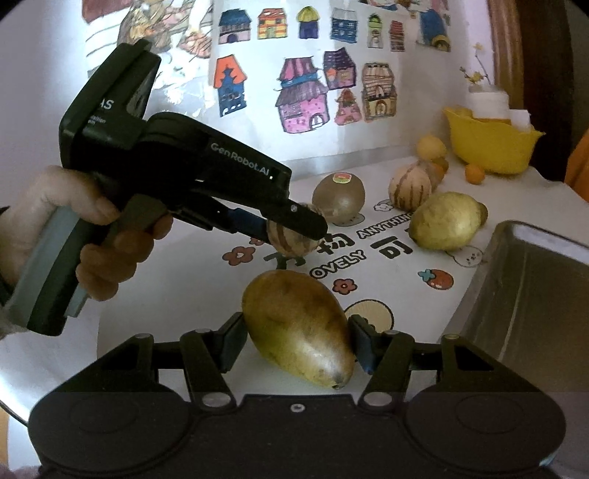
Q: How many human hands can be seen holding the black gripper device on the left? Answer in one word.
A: One
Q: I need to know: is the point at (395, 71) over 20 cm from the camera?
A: yep
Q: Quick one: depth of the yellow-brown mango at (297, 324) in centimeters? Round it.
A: approx. 12 cm
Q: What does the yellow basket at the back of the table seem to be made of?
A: Plastic
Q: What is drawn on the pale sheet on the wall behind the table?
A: It has colorful drawings of little houses.
